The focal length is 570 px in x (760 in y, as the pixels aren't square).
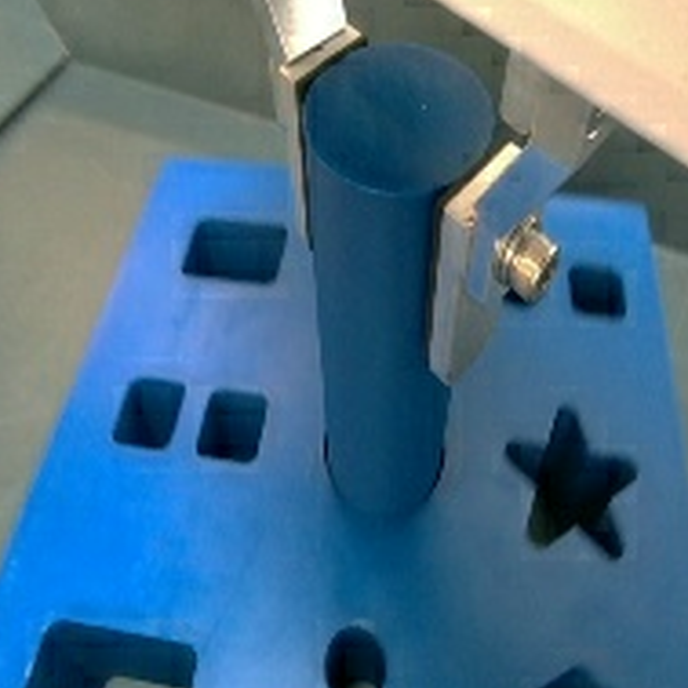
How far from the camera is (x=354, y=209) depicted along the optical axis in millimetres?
115

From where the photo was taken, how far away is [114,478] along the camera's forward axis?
0.201m

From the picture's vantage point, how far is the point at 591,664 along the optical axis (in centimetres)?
16.3

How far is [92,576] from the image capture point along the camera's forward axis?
184 mm

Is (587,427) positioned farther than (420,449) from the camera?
Yes

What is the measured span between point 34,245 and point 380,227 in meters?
0.284

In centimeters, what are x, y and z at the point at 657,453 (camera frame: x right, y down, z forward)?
(11.2, 2.9, 19.6)

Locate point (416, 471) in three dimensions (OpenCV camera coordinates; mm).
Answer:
(23, 30, 174)

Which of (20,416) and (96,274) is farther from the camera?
(96,274)

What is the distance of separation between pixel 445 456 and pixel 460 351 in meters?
0.077

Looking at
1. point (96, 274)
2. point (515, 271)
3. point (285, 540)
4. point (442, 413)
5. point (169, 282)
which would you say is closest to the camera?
point (515, 271)

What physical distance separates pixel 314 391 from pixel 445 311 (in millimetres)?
101

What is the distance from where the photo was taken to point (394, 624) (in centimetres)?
17.2

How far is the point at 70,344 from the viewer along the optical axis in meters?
0.296

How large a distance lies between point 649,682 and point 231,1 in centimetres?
32.9

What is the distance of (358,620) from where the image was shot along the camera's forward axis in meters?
0.173

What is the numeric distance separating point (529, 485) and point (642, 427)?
48 millimetres

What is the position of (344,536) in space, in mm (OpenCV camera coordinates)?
(0, 48, 187)

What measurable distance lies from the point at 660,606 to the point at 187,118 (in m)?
0.338

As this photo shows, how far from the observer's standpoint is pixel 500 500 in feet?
0.624

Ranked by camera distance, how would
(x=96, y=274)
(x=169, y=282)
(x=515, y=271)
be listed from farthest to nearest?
(x=96, y=274)
(x=169, y=282)
(x=515, y=271)

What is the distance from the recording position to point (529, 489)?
0.192m

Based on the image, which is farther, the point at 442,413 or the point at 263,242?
the point at 263,242
